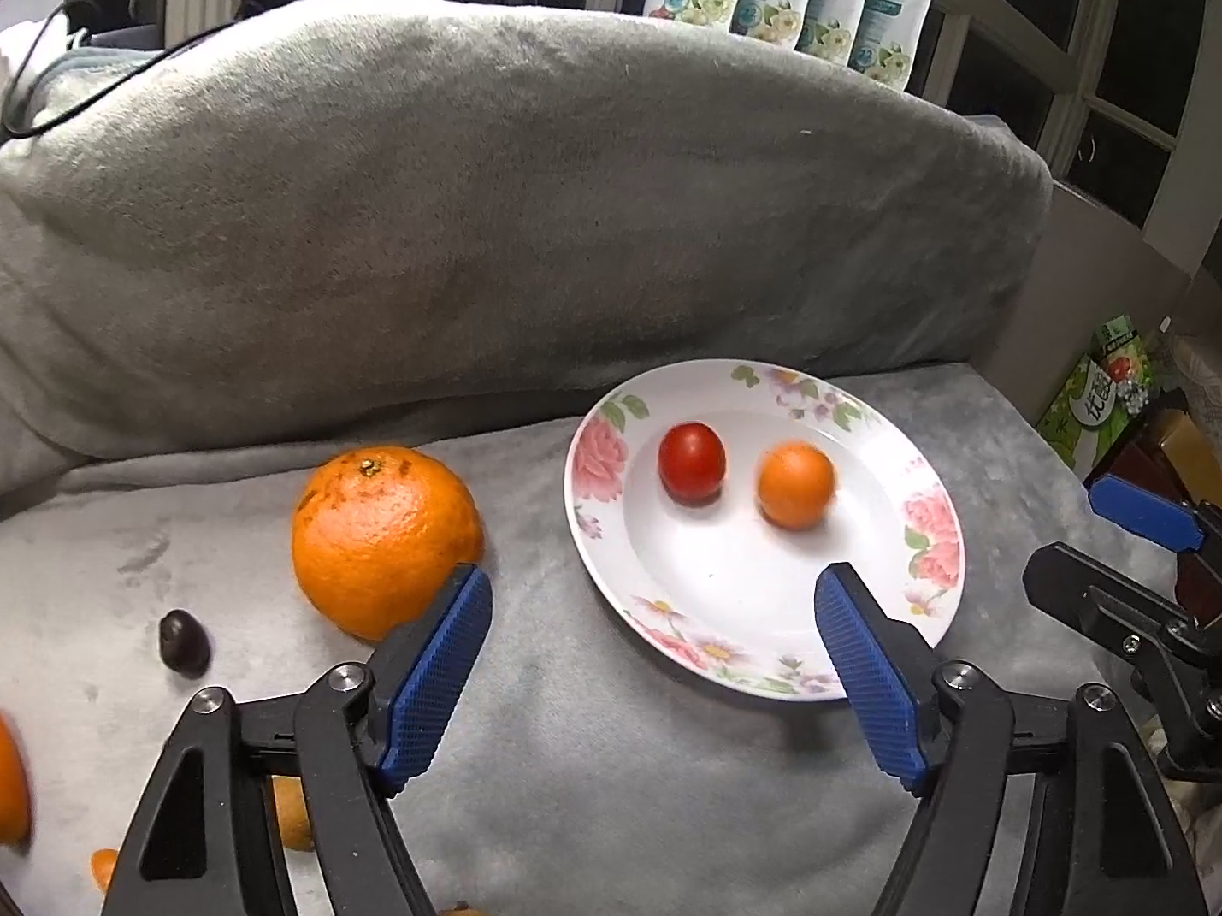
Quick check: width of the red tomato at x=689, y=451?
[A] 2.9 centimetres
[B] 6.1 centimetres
A
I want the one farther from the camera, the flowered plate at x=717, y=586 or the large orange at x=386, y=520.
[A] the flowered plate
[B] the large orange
A
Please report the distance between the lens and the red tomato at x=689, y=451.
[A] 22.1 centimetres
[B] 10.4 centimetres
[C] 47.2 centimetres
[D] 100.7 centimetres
A
